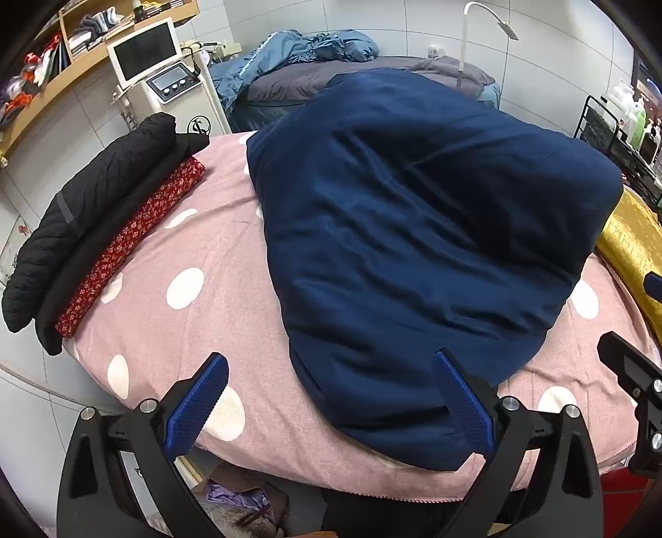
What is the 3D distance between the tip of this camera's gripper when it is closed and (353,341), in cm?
6.5

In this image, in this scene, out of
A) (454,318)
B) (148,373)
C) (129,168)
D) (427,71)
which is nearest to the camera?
(454,318)

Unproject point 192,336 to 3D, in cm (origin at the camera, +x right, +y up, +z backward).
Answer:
(-18.4, -7.7, -30.8)

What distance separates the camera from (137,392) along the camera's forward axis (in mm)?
275

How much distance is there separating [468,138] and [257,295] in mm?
299

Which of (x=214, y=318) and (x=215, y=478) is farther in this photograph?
(x=215, y=478)

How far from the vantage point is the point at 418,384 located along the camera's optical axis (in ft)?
0.582

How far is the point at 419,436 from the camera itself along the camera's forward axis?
7.27 inches

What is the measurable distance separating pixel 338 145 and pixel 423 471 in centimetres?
32.1

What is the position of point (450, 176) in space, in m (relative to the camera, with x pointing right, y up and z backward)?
(0.101, 0.085, -0.181)

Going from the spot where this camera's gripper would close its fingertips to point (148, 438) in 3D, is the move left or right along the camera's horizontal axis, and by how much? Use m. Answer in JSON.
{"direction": "left", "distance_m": 0.050}

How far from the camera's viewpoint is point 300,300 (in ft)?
0.691

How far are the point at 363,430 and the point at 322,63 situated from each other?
5.502ft

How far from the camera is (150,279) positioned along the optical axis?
0.381 metres

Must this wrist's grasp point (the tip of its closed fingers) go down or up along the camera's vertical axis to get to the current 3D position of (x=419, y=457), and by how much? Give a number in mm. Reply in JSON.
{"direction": "down", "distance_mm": 122}

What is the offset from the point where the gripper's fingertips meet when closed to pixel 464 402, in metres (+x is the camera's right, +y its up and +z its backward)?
(0.050, -0.010, 0.055)

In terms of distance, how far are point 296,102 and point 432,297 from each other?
4.165ft

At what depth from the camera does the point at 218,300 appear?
1.098ft

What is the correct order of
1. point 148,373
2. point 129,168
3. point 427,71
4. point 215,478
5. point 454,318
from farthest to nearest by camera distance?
1. point 427,71
2. point 215,478
3. point 129,168
4. point 148,373
5. point 454,318

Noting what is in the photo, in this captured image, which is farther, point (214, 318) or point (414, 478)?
point (214, 318)

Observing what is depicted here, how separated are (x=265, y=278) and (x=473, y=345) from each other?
266 millimetres

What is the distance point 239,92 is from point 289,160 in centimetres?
137.1

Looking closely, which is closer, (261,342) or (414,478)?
(414,478)

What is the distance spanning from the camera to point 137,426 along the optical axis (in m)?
0.051

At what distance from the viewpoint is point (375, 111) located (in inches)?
7.58

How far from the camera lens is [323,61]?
1149 mm

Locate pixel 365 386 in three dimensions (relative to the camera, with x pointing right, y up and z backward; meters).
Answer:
(0.030, -0.083, -0.186)
